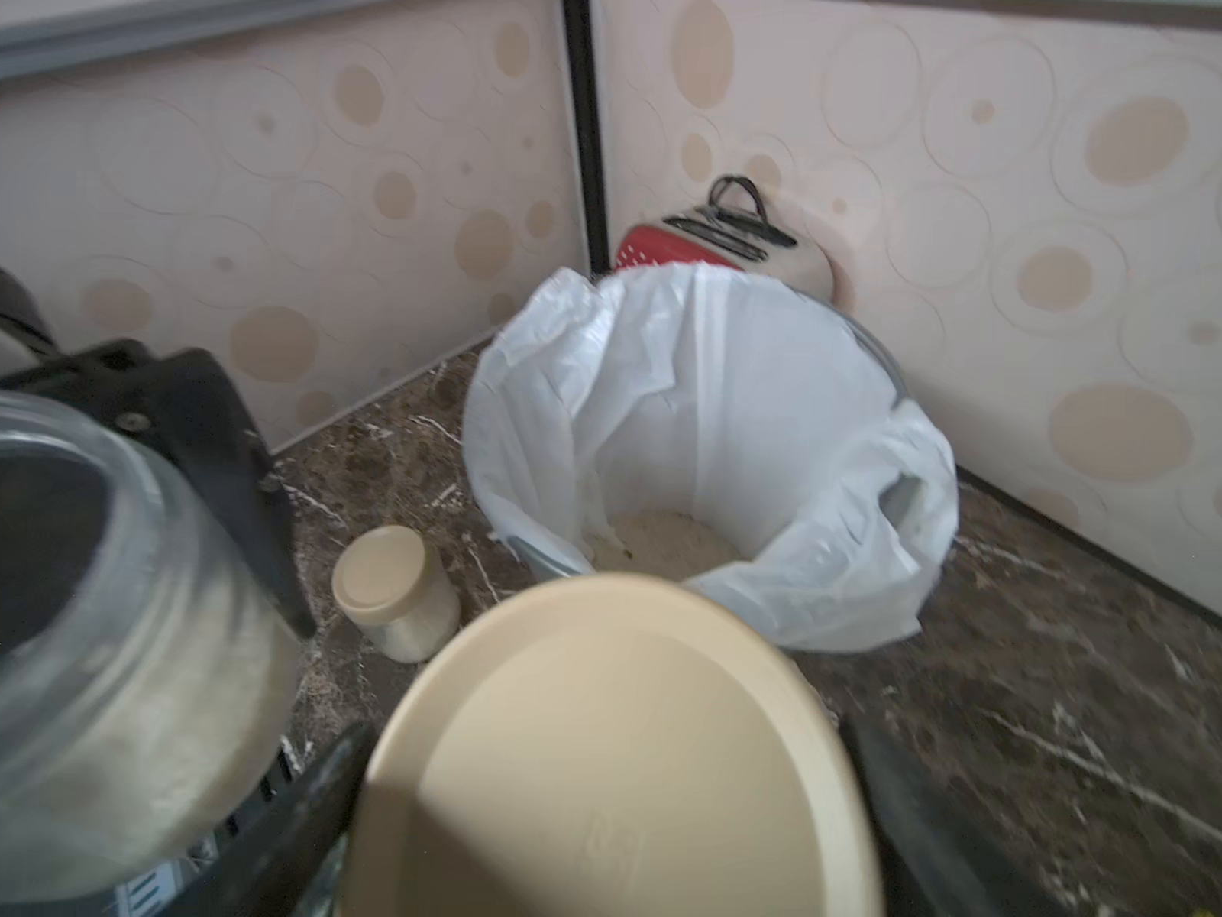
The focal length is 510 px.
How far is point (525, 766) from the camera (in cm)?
7.9
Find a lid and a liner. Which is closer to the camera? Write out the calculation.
Lid: pixel (610, 755), depth ≈ 7.9 cm
Liner: pixel (713, 398), depth ≈ 43.9 cm
Depths: 7.9 < 43.9
Answer: lid
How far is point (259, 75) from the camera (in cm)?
55.3
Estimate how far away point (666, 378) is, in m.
0.407
